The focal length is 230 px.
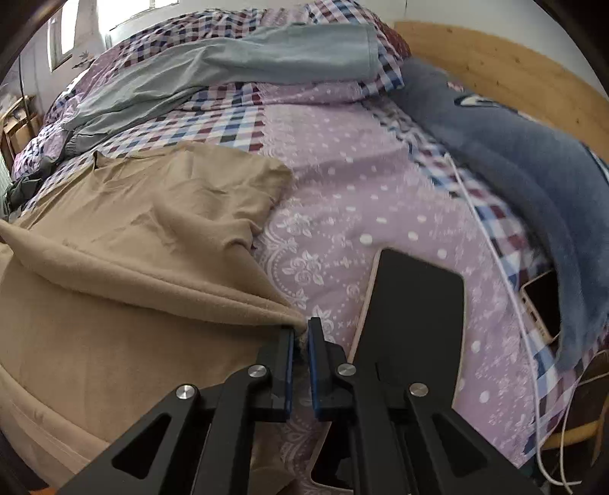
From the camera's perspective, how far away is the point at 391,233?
0.18 m

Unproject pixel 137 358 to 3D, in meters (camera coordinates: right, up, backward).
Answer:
(-0.102, -0.059, -0.111)

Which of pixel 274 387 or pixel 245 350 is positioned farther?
pixel 245 350

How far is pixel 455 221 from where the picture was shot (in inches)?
7.65

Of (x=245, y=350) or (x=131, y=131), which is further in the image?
(x=131, y=131)

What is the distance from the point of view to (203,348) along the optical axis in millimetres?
122

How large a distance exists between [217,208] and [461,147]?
1.303ft

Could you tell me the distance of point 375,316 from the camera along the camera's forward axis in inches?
5.28

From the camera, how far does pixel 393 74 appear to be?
1.317 ft

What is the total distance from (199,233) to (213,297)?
54 mm

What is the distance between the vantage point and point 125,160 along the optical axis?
0.26 metres

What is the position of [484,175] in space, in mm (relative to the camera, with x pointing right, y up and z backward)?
(285, 137, -260)

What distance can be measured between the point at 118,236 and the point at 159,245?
0.200ft

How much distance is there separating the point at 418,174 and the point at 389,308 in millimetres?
249

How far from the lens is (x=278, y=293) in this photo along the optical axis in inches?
5.33

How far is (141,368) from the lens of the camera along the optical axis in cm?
10.8

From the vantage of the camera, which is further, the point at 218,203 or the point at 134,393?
the point at 218,203

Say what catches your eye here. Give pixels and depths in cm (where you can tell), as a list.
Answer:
- tan knit garment (132,237): 17.1 cm
- black flat phone (416,304): 13.9 cm
- blue-grey fleece blanket (533,153)
